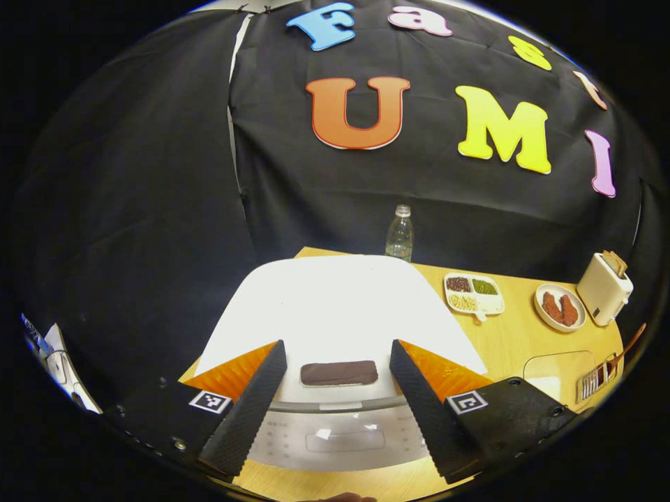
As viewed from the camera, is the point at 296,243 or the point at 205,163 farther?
the point at 296,243

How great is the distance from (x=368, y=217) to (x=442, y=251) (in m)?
0.278

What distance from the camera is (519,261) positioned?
599mm

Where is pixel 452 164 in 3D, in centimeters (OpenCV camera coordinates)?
(33.4, -28.5, 53.2)

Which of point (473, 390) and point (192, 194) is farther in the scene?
point (192, 194)

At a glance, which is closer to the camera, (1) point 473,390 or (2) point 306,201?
(1) point 473,390

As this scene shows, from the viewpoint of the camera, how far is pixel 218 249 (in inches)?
27.74

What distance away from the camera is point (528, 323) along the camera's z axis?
1.104 ft

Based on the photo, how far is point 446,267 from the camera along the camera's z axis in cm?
69.4

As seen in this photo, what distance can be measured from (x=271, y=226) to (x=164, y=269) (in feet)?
1.351

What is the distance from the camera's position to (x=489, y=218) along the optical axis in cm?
57.0

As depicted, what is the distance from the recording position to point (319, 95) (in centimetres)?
51.8

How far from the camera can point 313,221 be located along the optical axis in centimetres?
71.5

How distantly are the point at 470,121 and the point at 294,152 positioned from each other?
0.538 metres

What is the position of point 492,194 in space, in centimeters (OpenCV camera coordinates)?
(47.3, -19.7, 53.3)

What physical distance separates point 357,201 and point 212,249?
0.515 meters

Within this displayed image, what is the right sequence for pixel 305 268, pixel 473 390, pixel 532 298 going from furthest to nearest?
pixel 532 298 > pixel 305 268 > pixel 473 390

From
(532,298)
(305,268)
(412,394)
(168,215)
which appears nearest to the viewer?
(412,394)

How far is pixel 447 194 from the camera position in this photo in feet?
1.902

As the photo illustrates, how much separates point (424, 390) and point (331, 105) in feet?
2.377

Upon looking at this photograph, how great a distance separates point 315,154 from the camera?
609mm

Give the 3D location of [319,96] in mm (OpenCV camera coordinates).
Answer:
(-56, -532, 520)

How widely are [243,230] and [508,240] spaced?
93.6cm
